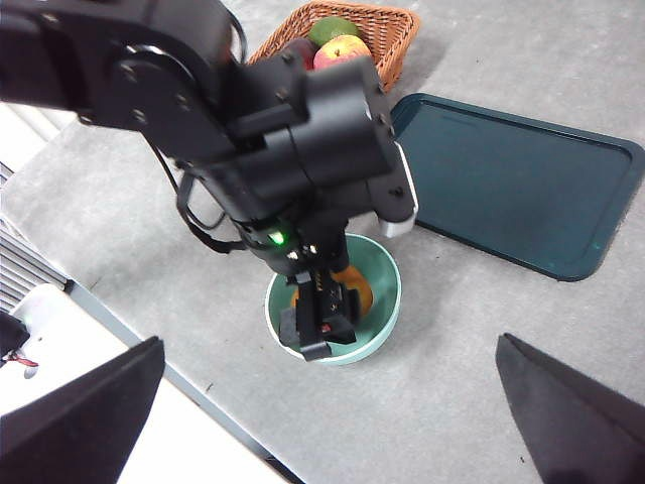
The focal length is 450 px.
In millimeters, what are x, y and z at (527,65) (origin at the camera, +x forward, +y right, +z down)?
(539, 232, -207)

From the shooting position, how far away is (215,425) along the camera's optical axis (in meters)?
0.411

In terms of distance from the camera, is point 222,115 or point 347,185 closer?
point 222,115

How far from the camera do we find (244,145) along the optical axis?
0.219 m

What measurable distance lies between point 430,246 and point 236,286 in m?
0.208

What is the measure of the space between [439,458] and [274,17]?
70.6cm

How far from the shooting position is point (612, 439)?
79mm

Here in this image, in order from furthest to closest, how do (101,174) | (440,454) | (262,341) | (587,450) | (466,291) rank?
(101,174)
(262,341)
(466,291)
(440,454)
(587,450)

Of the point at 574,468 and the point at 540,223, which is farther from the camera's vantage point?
the point at 540,223

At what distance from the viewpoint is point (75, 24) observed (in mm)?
172

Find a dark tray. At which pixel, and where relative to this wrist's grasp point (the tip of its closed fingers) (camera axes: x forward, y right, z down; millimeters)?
(514, 183), offset (329, 181, -87)

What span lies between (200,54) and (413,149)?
1.197ft

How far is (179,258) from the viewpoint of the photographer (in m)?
0.532

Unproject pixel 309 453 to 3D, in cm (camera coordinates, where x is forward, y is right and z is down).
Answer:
(37.3, -1.7, 17.4)

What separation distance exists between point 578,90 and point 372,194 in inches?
14.28

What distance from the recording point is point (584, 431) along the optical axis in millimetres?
87

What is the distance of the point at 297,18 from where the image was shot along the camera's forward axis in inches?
24.91

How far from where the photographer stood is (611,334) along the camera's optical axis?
0.357 meters
